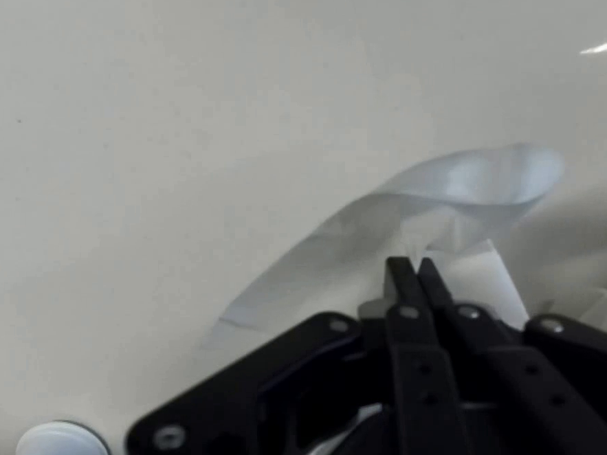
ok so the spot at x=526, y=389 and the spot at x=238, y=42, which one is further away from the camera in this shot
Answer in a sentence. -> Of the pair the spot at x=526, y=389 and the spot at x=238, y=42, the one farther out is the spot at x=238, y=42.
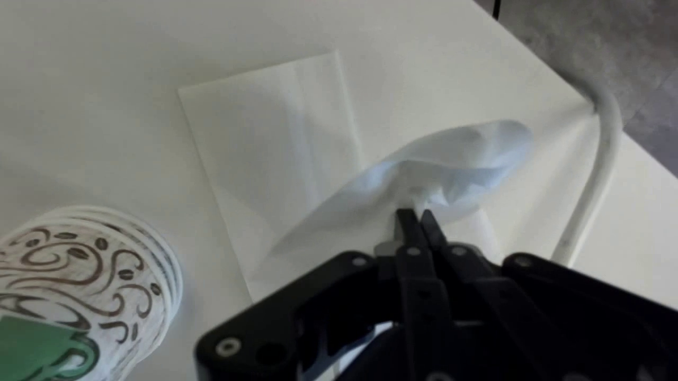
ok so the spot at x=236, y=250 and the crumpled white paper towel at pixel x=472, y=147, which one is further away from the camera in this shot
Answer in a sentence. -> Of the pair the spot at x=236, y=250 and the crumpled white paper towel at pixel x=472, y=147, the one farther out is the spot at x=236, y=250.
